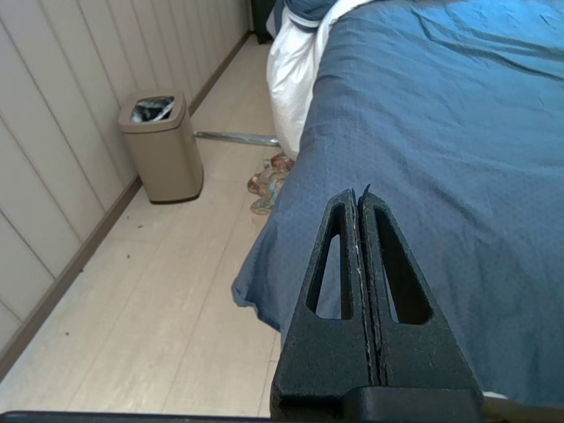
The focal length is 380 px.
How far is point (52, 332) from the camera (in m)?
1.06
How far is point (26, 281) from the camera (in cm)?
101.0
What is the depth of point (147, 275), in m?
1.15
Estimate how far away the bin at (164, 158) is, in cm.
125.0
